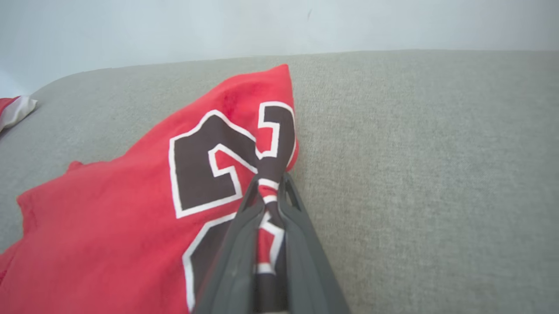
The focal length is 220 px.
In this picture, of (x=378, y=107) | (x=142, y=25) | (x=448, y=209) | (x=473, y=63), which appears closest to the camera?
(x=448, y=209)

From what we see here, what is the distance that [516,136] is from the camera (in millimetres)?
141

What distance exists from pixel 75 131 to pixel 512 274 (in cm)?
39.7

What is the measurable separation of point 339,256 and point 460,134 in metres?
0.13

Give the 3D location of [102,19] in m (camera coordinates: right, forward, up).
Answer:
(-0.403, 0.464, 0.351)

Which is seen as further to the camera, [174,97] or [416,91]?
[174,97]

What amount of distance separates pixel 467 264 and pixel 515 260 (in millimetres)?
24

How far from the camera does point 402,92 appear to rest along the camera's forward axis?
187mm

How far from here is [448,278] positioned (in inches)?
3.98

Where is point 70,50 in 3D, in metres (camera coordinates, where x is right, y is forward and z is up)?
(-0.571, 0.552, 0.335)

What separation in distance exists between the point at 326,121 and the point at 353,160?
46 mm

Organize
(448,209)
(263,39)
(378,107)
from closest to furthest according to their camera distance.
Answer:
(448,209) < (378,107) < (263,39)

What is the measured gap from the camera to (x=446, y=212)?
119 mm

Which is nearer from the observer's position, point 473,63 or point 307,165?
point 307,165

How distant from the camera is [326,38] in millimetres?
389

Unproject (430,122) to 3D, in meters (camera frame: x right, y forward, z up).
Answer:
(0.115, 0.160, 0.039)

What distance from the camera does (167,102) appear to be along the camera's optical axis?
245 mm

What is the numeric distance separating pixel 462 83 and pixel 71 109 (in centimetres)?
46.8

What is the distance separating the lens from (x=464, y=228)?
0.11 metres

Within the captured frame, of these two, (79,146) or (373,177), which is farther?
(79,146)

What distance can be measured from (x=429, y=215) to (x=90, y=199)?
0.22 m

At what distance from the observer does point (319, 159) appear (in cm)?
15.6

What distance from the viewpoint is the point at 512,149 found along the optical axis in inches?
5.31
